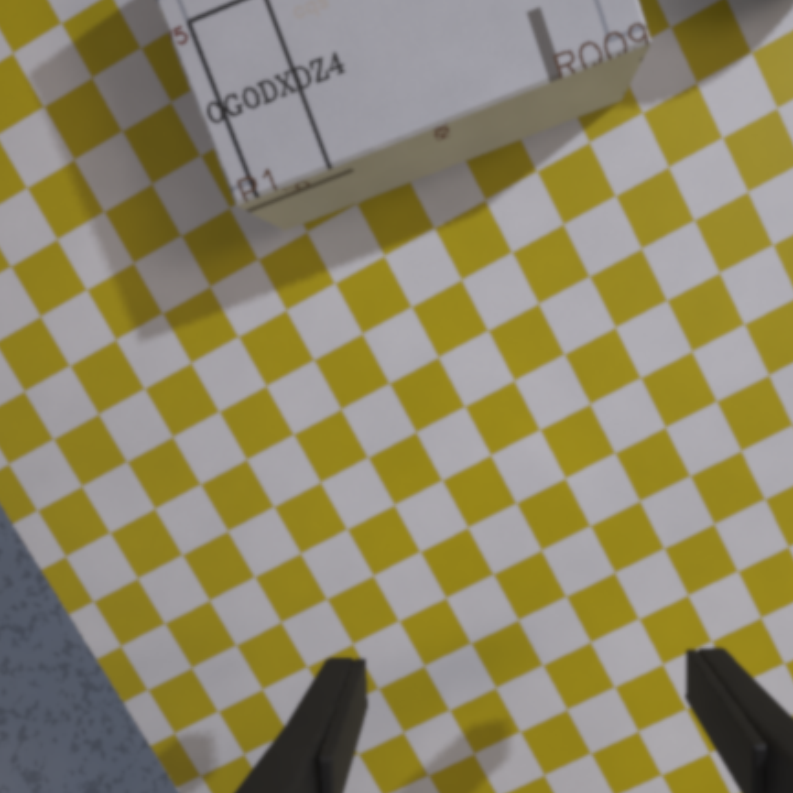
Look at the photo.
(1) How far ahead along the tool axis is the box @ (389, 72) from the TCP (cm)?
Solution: 1.0
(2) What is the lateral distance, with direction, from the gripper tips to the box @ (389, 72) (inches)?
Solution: left by 1.1
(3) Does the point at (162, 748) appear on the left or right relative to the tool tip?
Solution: left
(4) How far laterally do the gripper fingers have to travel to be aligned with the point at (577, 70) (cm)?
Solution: right by 1.0
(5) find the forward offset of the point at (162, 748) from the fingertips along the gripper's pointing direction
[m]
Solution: 0.047
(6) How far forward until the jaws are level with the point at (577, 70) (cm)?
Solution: 1.0
